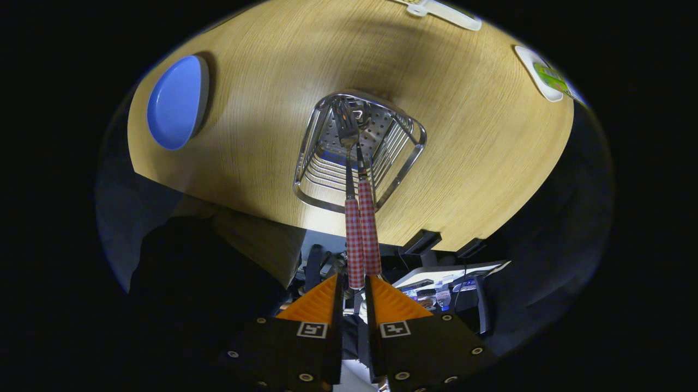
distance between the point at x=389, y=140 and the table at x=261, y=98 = 16.4 centimetres
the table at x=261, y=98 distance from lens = 15.4 centimetres
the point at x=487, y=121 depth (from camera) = 15.1 centimetres
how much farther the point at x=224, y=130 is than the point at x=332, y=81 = 4.0 centimetres
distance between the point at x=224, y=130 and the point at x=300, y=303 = 25.6 centimetres
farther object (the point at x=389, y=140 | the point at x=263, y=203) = the point at x=263, y=203
